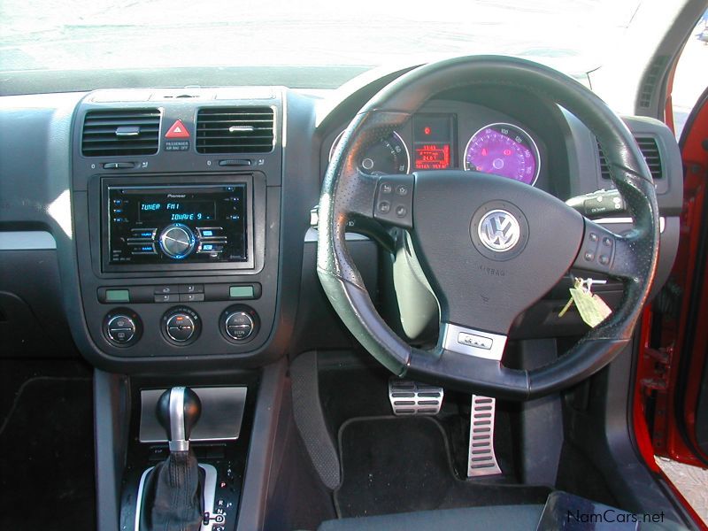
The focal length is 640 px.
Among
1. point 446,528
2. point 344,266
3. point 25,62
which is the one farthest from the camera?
point 25,62

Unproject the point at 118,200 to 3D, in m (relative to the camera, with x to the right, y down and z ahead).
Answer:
(-0.59, -0.16, 1.60)

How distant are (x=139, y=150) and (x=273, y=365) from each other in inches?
27.0

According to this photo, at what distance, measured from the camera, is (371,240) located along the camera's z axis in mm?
1731

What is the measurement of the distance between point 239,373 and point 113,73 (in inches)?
40.9

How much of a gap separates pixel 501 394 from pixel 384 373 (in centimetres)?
108

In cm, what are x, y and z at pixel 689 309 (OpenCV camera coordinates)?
(109, 14, 206)

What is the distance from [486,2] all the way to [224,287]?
67.8 inches

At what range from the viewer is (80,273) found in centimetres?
162

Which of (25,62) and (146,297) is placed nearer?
(146,297)

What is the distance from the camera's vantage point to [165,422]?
160cm

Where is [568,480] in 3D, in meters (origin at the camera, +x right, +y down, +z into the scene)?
(0.75, 0.76, 2.23)

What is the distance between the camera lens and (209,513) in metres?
1.64

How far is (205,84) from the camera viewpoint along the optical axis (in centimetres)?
201

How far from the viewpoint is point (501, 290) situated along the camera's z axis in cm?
125

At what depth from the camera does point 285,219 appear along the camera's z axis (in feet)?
5.38

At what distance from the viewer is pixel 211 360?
67.3 inches

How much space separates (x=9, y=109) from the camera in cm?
172

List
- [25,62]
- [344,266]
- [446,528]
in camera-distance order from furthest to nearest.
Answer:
[25,62], [446,528], [344,266]

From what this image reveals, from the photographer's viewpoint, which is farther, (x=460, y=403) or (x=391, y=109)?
(x=460, y=403)

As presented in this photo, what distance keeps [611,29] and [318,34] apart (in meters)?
1.01

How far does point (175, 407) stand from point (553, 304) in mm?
1062

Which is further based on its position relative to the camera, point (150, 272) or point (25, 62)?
point (25, 62)
